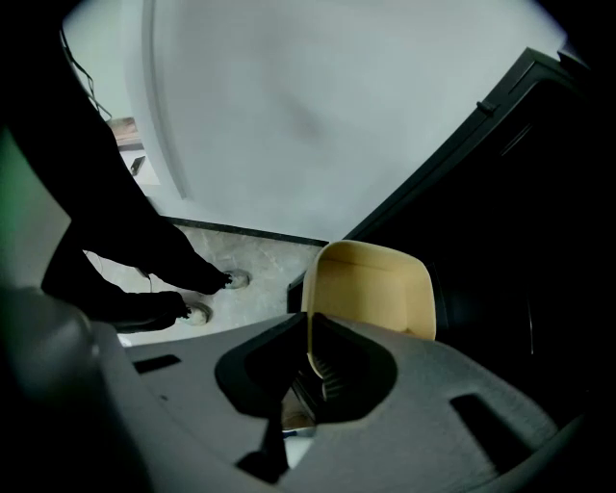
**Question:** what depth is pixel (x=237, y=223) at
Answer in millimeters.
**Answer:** 819

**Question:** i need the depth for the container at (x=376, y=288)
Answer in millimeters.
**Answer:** 158

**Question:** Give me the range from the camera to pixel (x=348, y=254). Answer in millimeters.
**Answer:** 151

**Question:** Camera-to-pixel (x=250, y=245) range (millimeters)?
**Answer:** 892

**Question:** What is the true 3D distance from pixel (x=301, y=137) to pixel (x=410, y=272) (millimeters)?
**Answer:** 474

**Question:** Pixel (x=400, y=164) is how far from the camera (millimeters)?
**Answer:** 468

